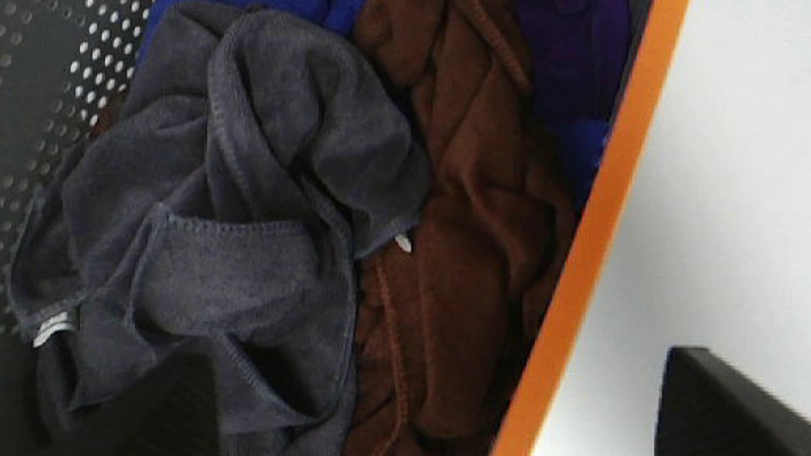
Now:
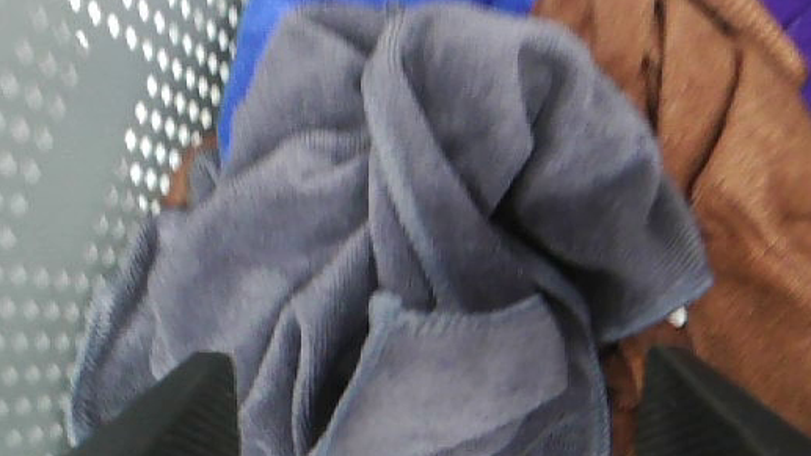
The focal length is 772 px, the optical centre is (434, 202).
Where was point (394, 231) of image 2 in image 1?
[221, 169]
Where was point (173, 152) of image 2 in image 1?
[100, 96]
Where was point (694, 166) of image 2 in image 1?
[444, 144]
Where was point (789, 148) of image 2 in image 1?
[495, 138]
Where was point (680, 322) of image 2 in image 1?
[408, 249]
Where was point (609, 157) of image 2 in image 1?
[375, 132]
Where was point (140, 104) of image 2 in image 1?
[72, 61]
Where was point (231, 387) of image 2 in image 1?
on the gripper
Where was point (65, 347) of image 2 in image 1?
[8, 230]
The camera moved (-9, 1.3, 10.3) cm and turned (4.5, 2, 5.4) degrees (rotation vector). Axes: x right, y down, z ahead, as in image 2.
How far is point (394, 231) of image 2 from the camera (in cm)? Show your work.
Same point in image 1: (221, 169)
Lens distortion: small
Without the rotation = (221, 169) rotated by (-4.5, -2, -5.4) degrees = (192, 251)
Shift in x = 192 - 394 = -202 px
Pixels from centre = 192 - 434 = -242 px
Depth = (focal length × move right - pixels from centre × move ahead) / shift = (772 × (-9) - (-242) × 10.3) / (-202) = (-6948 - (-2492.6)) / (-202) = -4455.4 / (-202) = 22.1 cm
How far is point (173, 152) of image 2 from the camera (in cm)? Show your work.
Same point in image 1: (100, 96)
Lens distortion: small
Without the rotation = (100, 96) rotated by (-4.5, -2, -5.4) degrees = (64, 189)
Shift in x = 64 - 173 = -109 px
Pixels from centre = 64 - 434 = -370 px
Depth = (focal length × move right - pixels from centre × move ahead) / shift = (772 × (-9) - (-370) × 10.3) / (-109) = (-6948 - (-3811)) / (-109) = -3137 / (-109) = 28.8 cm
